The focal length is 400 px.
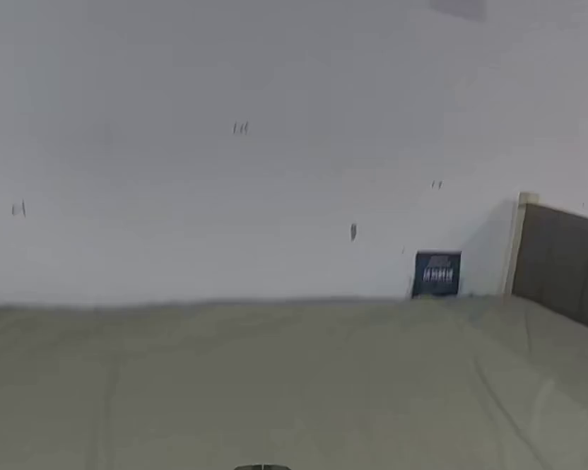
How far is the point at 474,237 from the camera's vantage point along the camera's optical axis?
129.5 centimetres

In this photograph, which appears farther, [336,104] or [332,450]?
[336,104]

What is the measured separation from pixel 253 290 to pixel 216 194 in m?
0.30

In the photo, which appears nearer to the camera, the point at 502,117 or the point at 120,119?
the point at 120,119

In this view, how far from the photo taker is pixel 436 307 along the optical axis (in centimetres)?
107.7

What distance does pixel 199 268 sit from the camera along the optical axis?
112.1cm

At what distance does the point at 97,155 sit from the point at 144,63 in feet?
0.93

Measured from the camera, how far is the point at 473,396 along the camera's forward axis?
0.63 m

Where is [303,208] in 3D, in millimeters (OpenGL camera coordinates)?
(28, 76, -1158)

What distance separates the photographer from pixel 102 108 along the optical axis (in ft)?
3.25

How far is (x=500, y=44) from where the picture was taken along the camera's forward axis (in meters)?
1.18

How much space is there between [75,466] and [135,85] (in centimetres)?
93.6

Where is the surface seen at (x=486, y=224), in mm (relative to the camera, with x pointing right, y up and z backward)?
(662, 52, -1295)

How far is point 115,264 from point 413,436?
0.90m

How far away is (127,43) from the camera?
0.97 meters

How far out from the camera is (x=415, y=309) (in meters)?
1.04

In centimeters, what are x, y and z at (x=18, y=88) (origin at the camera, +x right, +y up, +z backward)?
(-75.8, 44.6, -92.2)

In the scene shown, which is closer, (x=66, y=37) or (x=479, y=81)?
(x=66, y=37)

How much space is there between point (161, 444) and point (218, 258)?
69.3cm

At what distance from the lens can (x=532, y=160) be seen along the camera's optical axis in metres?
1.29

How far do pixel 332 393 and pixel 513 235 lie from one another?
100.2cm

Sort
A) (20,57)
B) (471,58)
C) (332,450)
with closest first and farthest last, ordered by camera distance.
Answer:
(332,450), (20,57), (471,58)

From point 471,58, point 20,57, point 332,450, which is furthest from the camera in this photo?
point 471,58
